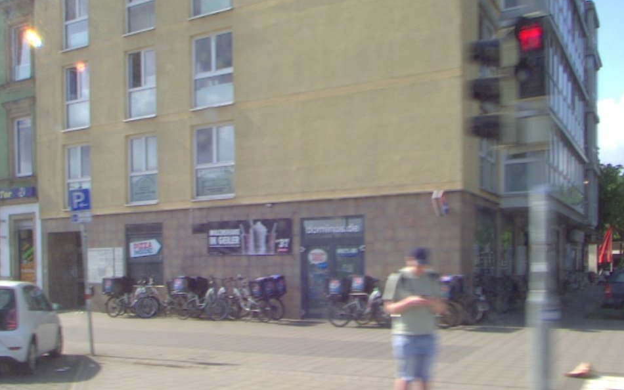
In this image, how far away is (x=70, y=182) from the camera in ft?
75.4

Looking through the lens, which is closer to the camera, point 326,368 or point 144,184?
point 326,368

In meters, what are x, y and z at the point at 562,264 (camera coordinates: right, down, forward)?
(14.26, 3.86, 37.23)

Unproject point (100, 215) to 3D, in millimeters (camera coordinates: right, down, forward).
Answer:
(-7299, 647, 21989)

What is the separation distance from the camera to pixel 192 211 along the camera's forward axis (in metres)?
20.3

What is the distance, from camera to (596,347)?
481 inches

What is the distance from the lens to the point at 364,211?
17532 mm

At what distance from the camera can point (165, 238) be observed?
67.9 ft

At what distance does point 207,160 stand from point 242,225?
2434 mm

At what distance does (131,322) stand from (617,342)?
512 inches

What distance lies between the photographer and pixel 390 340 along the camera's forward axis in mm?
6577

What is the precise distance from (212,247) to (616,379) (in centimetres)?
1296

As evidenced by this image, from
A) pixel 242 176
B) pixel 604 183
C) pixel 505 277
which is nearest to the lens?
pixel 242 176

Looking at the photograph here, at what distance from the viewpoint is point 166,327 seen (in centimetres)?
1737

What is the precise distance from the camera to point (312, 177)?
59.9ft

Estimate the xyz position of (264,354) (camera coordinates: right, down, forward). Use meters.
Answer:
(-0.92, 2.95, 12.18)

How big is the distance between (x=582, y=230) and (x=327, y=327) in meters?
29.2

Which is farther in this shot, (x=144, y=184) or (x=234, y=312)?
(x=144, y=184)

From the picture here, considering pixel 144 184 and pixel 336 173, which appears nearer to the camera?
pixel 336 173

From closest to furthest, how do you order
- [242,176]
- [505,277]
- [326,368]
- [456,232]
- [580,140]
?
[326,368], [456,232], [242,176], [505,277], [580,140]

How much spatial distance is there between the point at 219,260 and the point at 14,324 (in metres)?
9.16

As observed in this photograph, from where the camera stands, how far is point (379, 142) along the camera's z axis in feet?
57.2

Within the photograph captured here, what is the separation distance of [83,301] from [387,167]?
1197 centimetres
